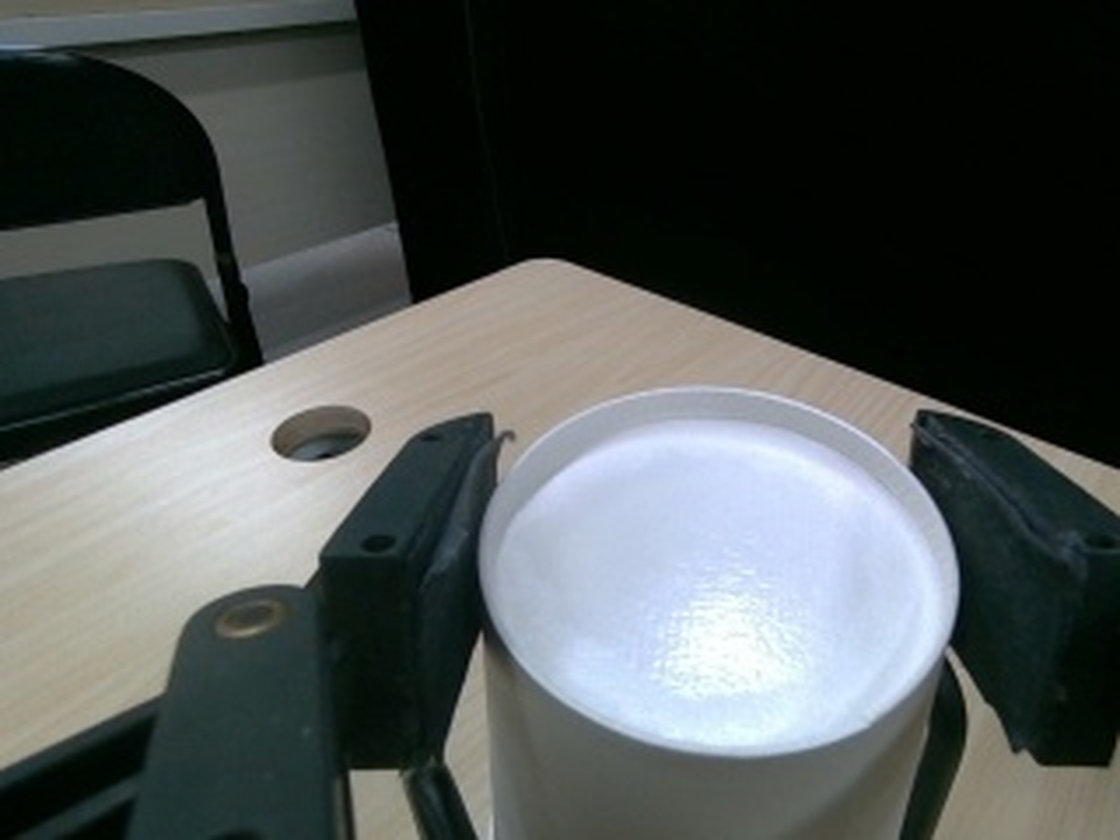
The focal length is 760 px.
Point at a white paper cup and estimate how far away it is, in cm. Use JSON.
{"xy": [719, 579], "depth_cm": 8.6}
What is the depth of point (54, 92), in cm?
67.1
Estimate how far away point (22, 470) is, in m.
0.364
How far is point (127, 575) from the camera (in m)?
0.311
